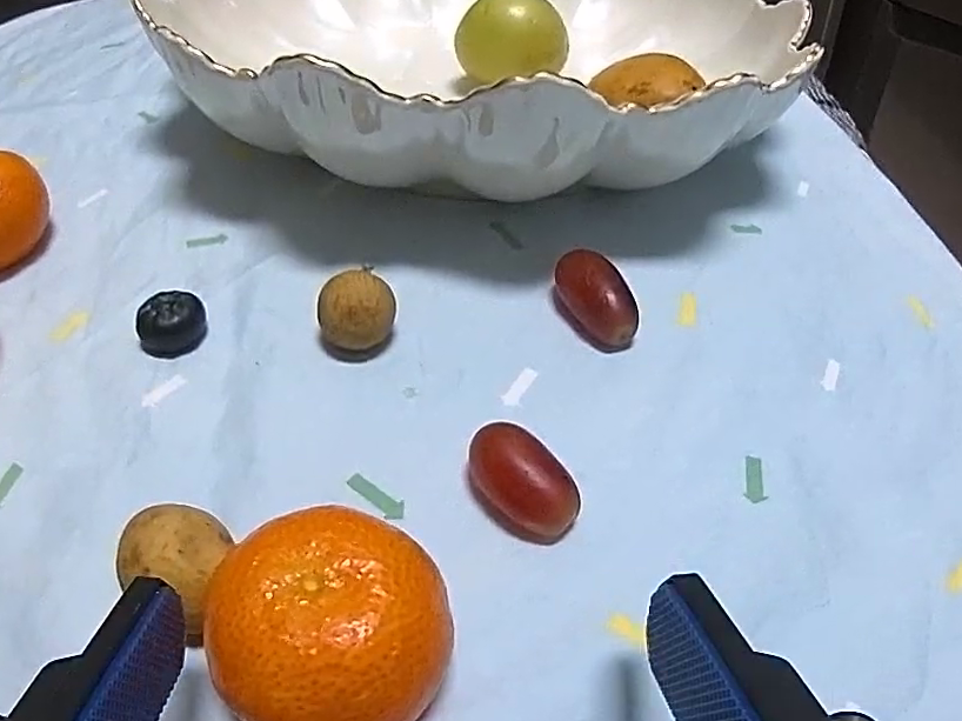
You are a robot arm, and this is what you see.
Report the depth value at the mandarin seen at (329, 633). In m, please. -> 0.109
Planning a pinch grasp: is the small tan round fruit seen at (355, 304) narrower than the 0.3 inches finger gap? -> nope
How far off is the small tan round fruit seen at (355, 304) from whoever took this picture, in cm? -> 18.9
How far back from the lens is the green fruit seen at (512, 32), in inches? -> 10.6
